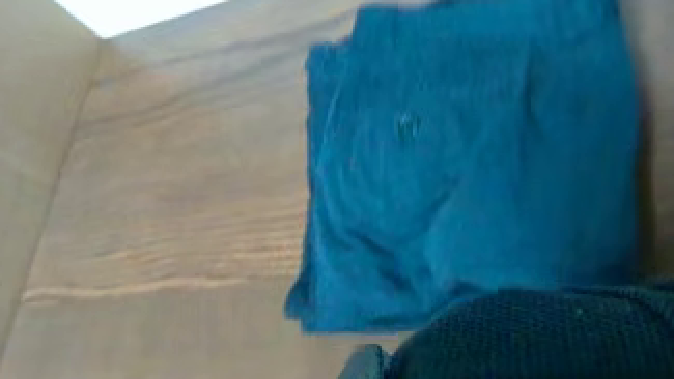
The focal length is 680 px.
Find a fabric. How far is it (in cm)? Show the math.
Location: (473, 90)
Edge pixels: (310, 181), (637, 124)
Span in the image = √((637 - 310)² + (181 - 124)²) = 332 px
Real span ≈ 24.1 cm
Depth = focal length × real span / span in the image = 680 × 24.1 / 332 = 49.4 cm
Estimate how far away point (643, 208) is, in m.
0.470
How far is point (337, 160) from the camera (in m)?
0.507
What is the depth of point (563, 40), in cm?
46.7
